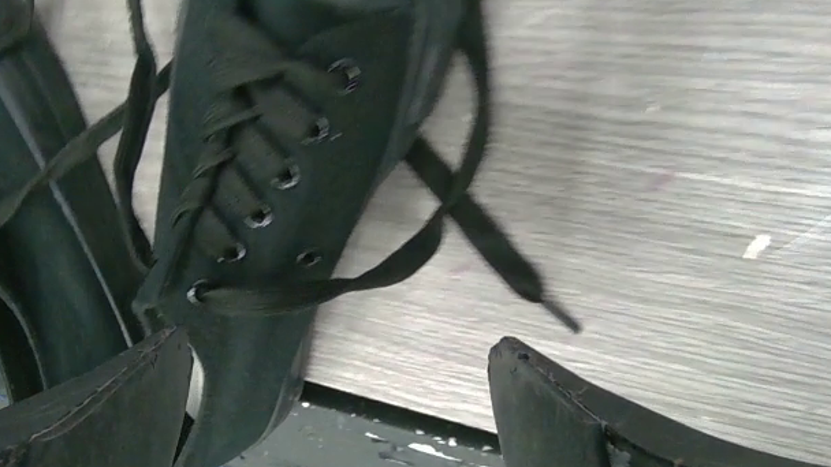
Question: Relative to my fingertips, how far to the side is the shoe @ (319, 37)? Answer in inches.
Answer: left by 0.2 inches

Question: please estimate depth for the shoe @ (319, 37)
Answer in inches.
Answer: approx. 6.5 inches

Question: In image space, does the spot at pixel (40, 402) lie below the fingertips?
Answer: yes

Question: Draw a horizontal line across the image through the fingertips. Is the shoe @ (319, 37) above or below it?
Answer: above

